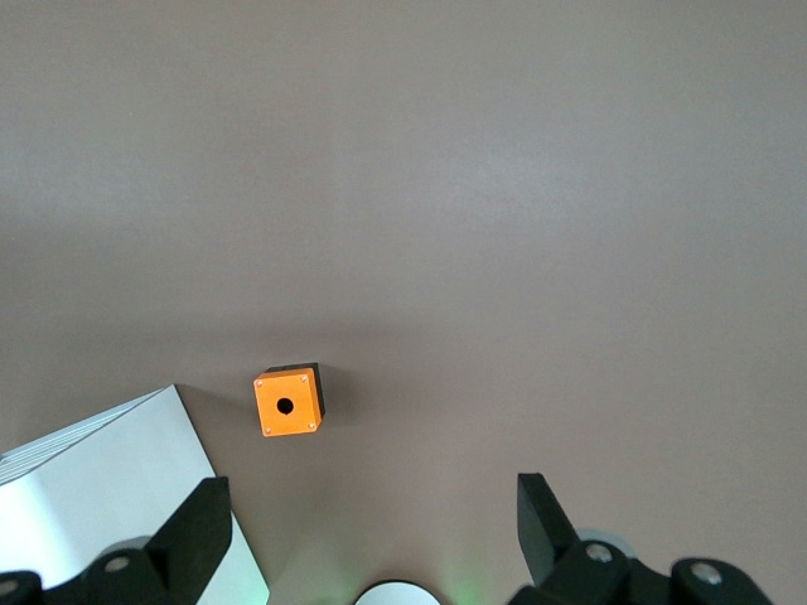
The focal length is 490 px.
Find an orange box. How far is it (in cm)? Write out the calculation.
Position in the image: (286, 390)
Edges: (258, 404), (321, 395)
Apparent size = sqrt((321 - 258)^2 + (404 - 395)^2) = 64 px
Actual size ≈ 8.3 cm
Depth = focal length * actual size / apparent size = 490 * 8.3 / 64 = 63.5 cm
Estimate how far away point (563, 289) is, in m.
0.661
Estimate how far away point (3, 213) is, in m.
0.674
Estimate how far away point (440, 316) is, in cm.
67.3
